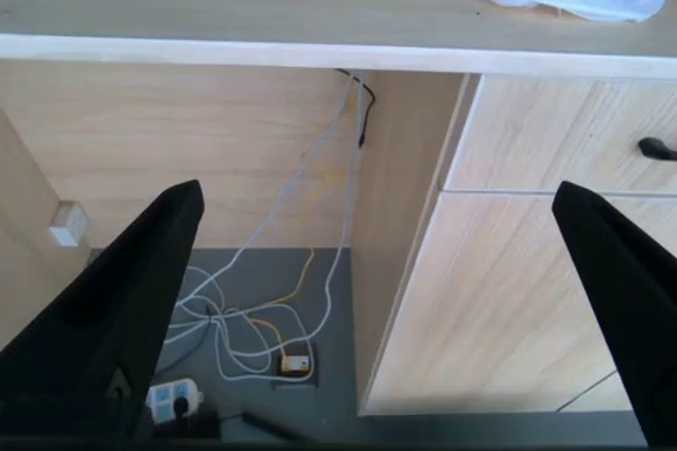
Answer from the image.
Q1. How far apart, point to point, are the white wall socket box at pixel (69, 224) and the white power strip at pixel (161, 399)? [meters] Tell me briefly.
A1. 0.447 m or so.

